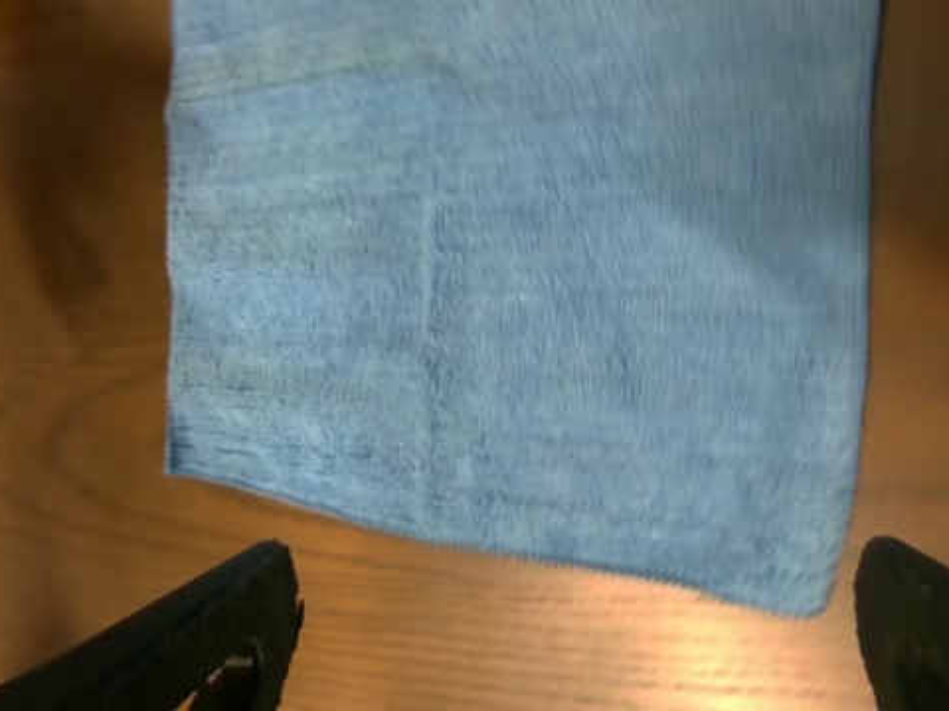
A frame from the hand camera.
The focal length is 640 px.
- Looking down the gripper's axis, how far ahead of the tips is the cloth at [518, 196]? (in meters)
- Still 0.156 m.
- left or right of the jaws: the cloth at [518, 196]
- The cloth at [518, 196]? left.
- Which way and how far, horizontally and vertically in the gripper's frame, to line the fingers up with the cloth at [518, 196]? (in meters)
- It's 0.018 m left and 0.027 m up.
